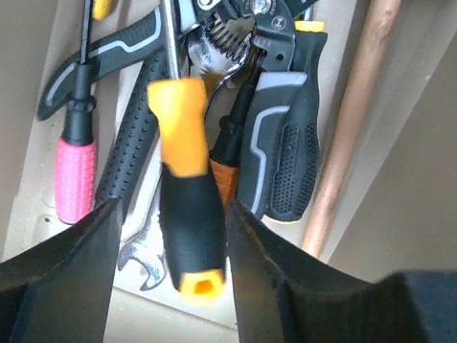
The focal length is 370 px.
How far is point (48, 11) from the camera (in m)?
0.18
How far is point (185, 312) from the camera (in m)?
0.25
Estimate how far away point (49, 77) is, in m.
0.20
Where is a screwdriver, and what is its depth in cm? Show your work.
Location: (298, 163)
Endpoints: (286, 222), (318, 21)
Apparent span = √((318 - 286)² + (222 - 21)²) = 204 px
Physical span ≈ 9.8 cm
Depth = focal length · physical span / apparent span = 370 · 9.8 / 204 = 17.8 cm
